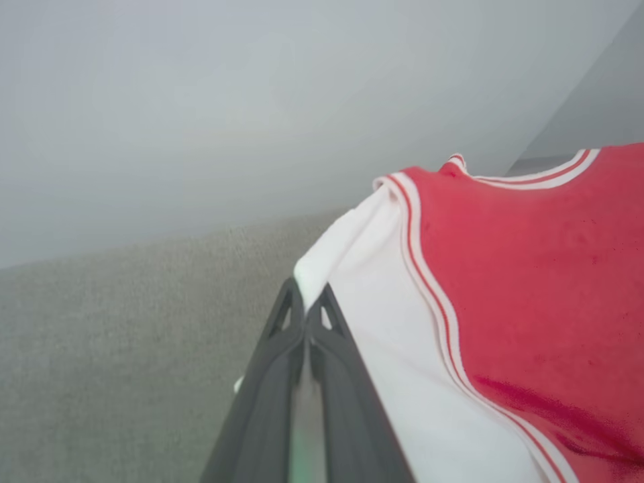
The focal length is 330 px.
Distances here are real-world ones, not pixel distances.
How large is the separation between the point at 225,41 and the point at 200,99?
70 mm

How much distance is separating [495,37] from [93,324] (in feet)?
1.569

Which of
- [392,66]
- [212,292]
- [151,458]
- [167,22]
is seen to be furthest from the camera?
[392,66]

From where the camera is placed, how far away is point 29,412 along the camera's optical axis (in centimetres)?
16.8

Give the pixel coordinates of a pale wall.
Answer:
[150,101]

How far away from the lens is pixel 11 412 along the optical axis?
167 millimetres

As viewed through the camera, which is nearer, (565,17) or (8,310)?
(8,310)

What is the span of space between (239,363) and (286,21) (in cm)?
30.4

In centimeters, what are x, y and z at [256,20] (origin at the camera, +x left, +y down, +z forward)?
(6.1, -20.8, 29.8)

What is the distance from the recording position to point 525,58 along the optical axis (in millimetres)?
409

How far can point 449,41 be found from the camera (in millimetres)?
365

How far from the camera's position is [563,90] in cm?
47.2

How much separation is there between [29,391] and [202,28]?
30.9 cm

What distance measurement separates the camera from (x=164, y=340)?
7.79 inches

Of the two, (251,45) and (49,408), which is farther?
(251,45)

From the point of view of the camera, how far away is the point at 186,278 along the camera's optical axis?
0.735 ft

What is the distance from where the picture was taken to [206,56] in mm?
314

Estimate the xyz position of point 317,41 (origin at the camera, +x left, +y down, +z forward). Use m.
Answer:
(0.005, -0.204, 0.330)
